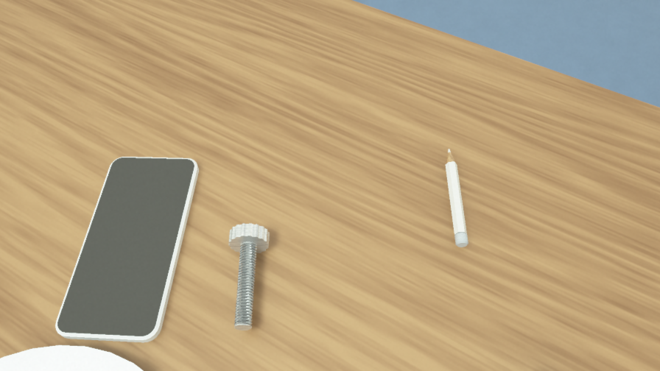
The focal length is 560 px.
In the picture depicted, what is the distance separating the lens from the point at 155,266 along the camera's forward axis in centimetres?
40.5

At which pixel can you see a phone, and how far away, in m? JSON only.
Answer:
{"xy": [130, 252], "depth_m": 0.412}

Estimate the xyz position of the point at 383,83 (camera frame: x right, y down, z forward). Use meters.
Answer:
(0.048, -0.091, 0.503)

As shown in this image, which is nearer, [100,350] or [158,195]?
[100,350]

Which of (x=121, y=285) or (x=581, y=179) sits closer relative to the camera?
(x=121, y=285)

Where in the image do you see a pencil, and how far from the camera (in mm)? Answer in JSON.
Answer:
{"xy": [456, 202], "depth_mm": 421}

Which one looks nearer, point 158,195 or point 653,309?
point 653,309

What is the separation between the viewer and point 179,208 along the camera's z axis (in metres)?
0.431

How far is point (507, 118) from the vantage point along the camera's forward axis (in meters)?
0.473

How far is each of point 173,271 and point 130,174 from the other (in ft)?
0.315

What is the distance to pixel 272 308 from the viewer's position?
39.1 cm

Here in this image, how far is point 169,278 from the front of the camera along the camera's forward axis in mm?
400

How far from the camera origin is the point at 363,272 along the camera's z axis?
0.403 meters

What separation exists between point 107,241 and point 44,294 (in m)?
0.056

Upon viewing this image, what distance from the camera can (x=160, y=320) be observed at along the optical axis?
38.4 centimetres

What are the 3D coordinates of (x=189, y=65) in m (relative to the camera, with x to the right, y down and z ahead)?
(-0.132, -0.113, 0.529)

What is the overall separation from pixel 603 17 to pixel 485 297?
62.76 inches

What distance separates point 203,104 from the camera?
1.642 feet

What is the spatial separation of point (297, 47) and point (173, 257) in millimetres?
237

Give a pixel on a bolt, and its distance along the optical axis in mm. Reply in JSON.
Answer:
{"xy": [248, 248], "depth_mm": 396}
